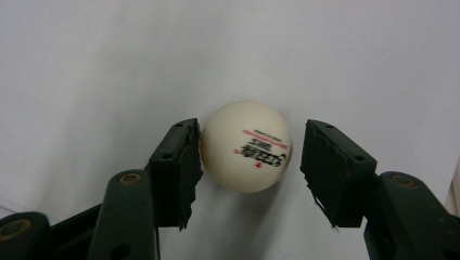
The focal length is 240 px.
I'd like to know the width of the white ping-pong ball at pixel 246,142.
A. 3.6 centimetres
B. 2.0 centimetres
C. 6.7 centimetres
A
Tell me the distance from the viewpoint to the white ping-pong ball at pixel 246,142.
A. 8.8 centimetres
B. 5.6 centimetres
A
